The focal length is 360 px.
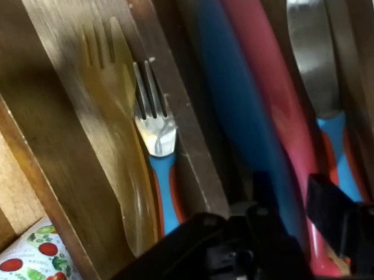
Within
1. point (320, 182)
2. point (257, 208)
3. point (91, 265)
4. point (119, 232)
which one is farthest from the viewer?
point (119, 232)

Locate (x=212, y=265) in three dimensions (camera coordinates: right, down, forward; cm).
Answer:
(0.8, 4.1, 11.7)

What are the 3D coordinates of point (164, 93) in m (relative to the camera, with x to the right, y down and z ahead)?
(-0.008, -0.018, 0.142)

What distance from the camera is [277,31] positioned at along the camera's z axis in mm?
157

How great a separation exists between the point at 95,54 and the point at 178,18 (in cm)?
5.0

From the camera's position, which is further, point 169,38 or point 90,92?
point 90,92

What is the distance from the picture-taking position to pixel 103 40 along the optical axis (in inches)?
7.10

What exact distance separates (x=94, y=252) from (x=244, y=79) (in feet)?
0.35

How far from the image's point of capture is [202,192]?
0.15 meters

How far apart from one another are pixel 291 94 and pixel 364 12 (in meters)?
0.04

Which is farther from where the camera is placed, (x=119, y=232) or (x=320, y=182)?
(x=119, y=232)

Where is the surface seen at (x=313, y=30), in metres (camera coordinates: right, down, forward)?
(0.054, -0.047, 0.151)

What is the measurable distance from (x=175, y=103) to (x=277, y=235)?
66 millimetres

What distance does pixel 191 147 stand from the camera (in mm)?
148

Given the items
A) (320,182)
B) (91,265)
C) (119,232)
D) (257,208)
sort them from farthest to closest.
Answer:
(119,232), (91,265), (320,182), (257,208)

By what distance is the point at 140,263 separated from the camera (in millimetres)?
100

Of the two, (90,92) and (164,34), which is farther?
(90,92)

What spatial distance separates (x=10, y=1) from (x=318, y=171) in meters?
0.16

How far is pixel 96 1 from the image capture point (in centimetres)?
17.6

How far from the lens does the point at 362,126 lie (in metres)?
0.14

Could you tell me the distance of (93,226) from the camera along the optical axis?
18.3 cm

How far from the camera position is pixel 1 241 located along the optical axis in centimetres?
21.9

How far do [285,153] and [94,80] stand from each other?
3.96 inches
